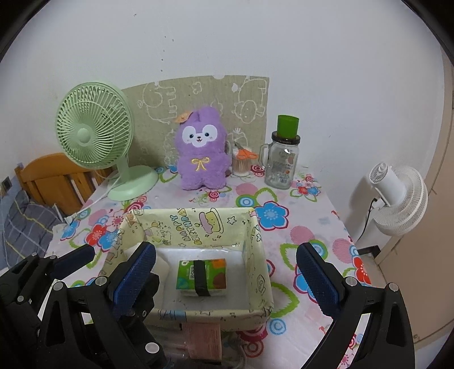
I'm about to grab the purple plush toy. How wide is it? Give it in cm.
12.1 cm
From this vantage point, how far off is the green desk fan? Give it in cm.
25.4 cm
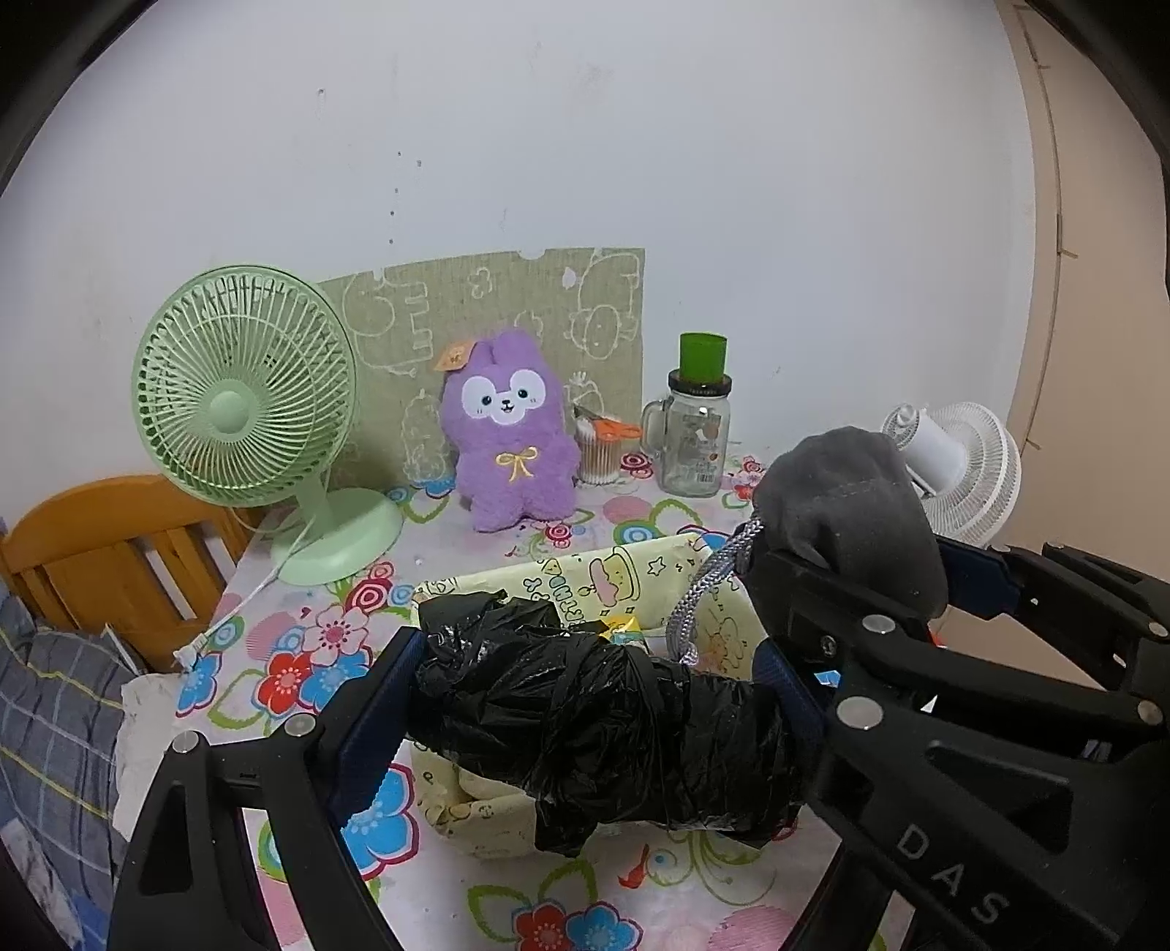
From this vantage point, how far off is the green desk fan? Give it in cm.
25.2 cm
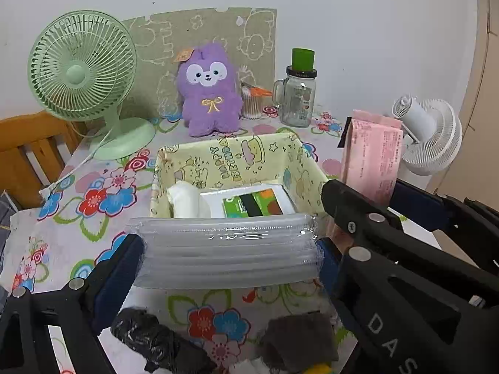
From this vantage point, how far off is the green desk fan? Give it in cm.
28.2 cm
